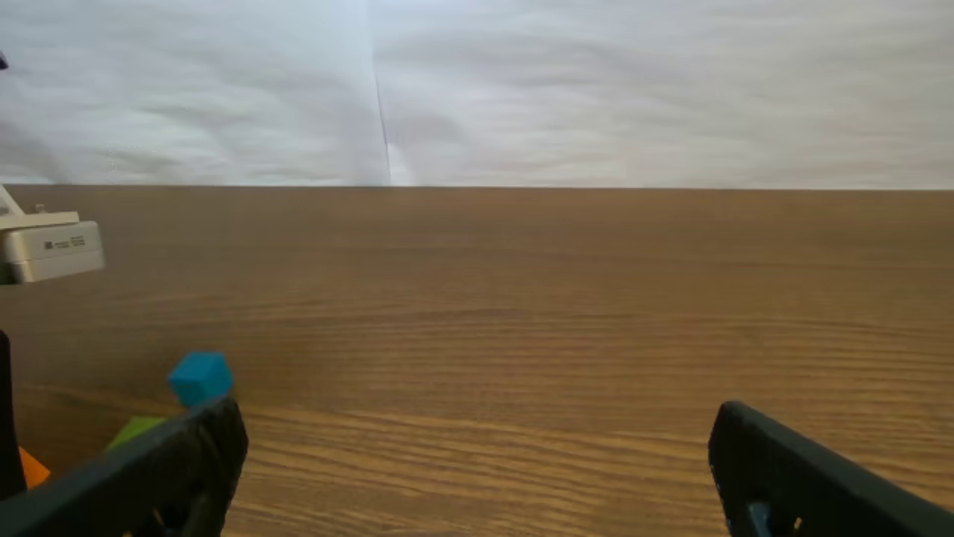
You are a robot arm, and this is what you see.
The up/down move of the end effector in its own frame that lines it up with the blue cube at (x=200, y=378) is 14.5 centimetres down.
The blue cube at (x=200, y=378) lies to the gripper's left.
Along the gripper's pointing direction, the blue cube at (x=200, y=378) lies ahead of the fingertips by 18.0 centimetres.
